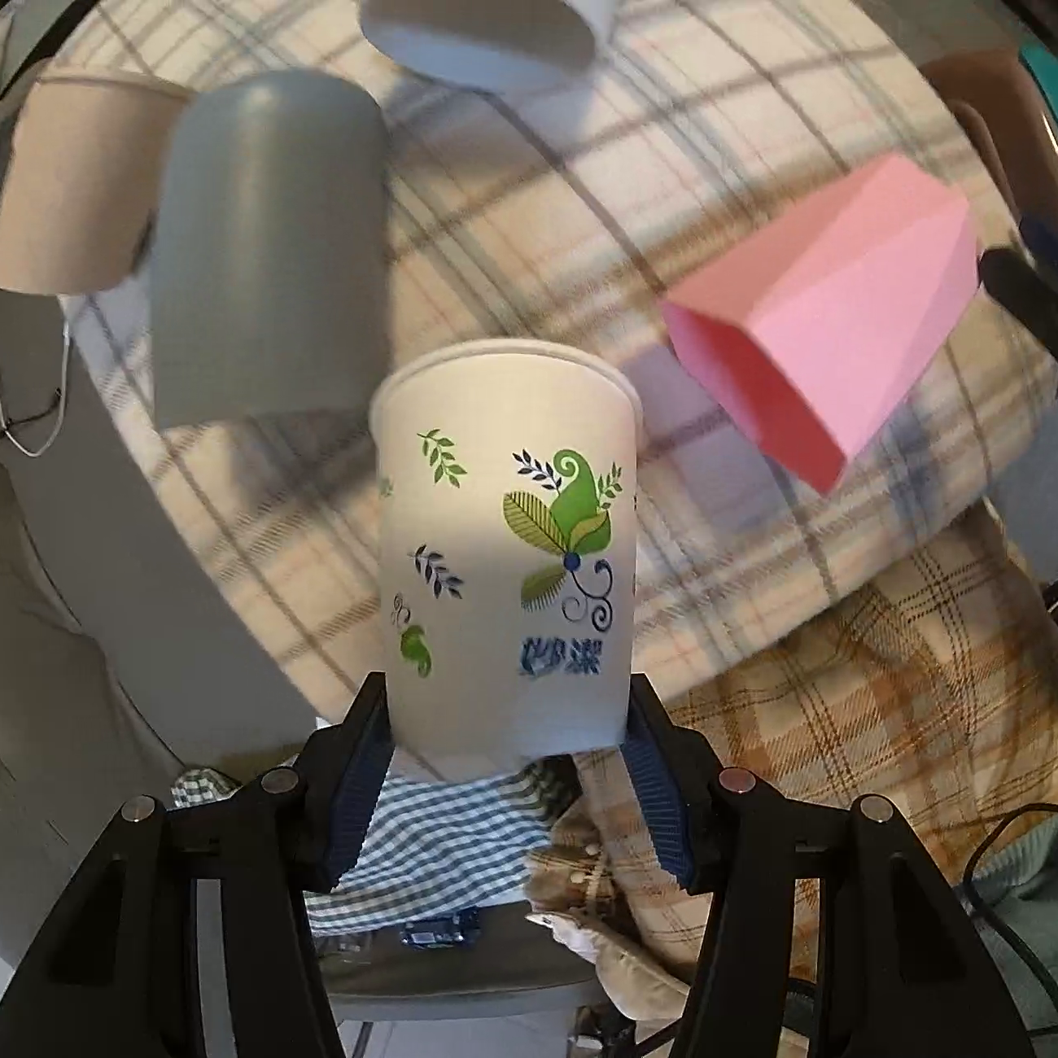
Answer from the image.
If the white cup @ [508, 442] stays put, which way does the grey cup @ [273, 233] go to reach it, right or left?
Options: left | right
right
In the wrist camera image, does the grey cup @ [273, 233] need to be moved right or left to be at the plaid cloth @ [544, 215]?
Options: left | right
right
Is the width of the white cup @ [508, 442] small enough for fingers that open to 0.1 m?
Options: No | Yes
Yes
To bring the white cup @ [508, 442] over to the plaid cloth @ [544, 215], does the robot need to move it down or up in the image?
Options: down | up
up
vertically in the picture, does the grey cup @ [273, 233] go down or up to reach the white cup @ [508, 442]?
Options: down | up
down
